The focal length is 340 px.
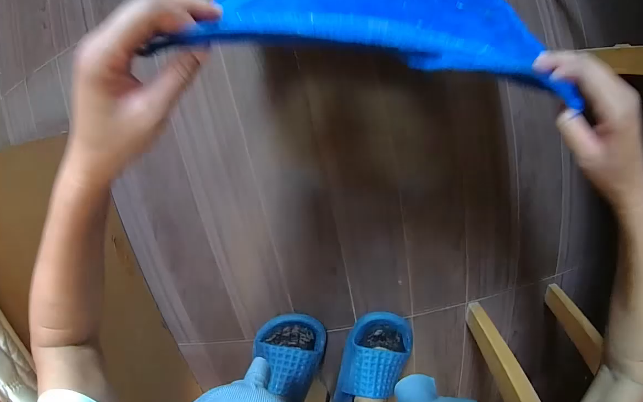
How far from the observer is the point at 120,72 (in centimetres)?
14.4

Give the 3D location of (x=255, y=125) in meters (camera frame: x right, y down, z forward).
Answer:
(-0.091, -0.107, 0.461)

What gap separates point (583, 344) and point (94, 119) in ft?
2.150

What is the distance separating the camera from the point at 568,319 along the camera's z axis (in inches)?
17.07

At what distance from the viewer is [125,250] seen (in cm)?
48.4

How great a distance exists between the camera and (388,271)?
516 mm

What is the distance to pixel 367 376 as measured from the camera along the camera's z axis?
0.495m

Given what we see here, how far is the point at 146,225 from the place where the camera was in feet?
1.648

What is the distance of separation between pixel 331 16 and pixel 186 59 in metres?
0.103

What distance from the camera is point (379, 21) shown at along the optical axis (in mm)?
212

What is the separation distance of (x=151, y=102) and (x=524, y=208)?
53.5 centimetres

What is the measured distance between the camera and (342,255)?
51.0 cm

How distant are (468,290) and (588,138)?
1.281 ft

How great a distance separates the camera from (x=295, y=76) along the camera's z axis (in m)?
0.446

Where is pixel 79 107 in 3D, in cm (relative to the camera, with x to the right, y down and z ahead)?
(-13.2, -5.3, 14.7)

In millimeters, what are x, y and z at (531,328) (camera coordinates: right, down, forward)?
(424, 244, 538)

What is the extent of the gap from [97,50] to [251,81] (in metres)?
0.319
